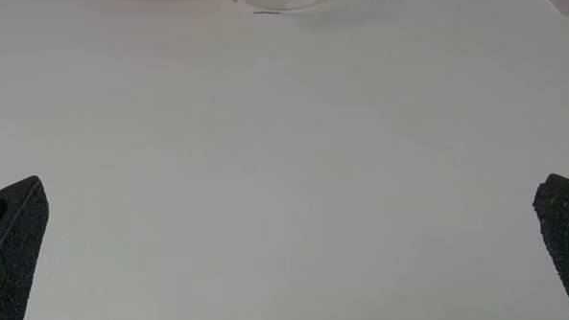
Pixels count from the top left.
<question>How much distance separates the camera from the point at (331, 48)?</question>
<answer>It's about 42.5 centimeters away.</answer>
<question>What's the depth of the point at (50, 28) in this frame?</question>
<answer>Roughly 45.0 centimeters from the viewpoint.</answer>
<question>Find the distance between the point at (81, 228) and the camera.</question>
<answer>Roughly 29.6 centimeters from the viewpoint.</answer>
